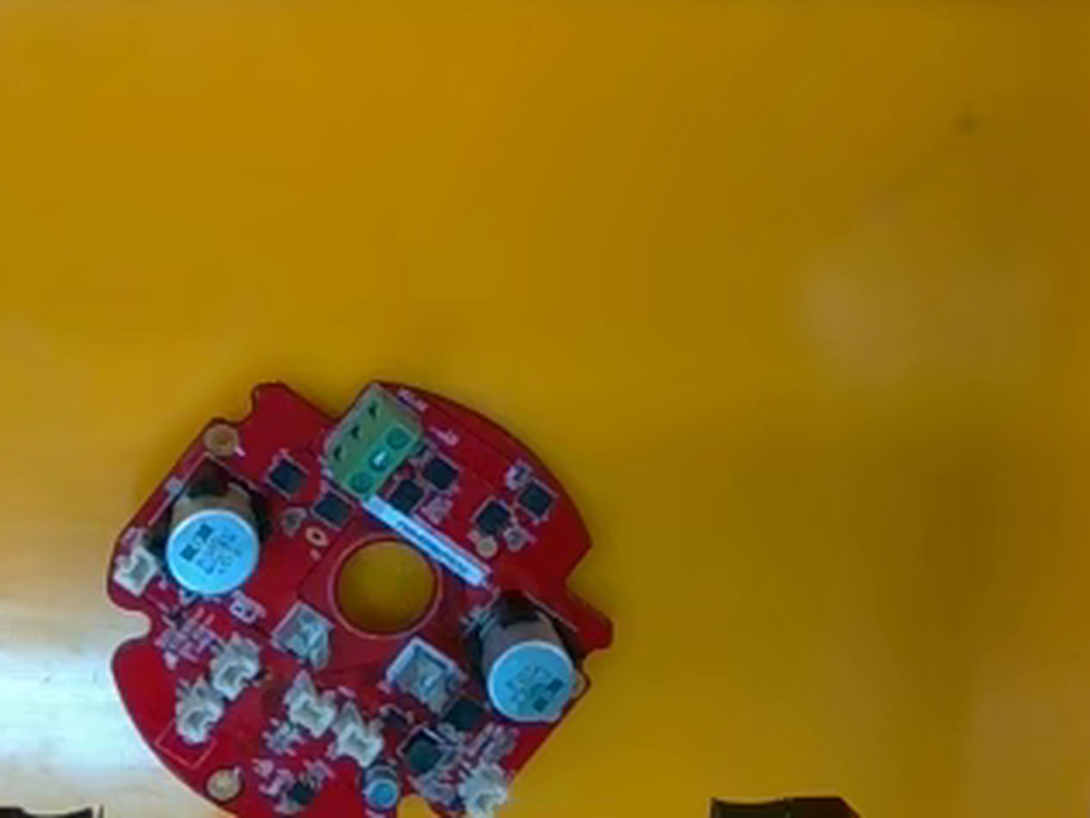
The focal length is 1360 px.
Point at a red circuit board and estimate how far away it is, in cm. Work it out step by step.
Location: (484, 515)
Endpoints: (209, 797), (499, 428)
Span in the image = √((499 − 209)² + (797 − 428)²) = 469 px
True span ≈ 9.0 cm
Distance from the camera = focal length × true span / span in the image = 1360 × 9.0 / 469 = 26.1 cm
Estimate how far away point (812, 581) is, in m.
0.265
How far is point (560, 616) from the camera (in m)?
0.258
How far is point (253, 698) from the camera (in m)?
0.252
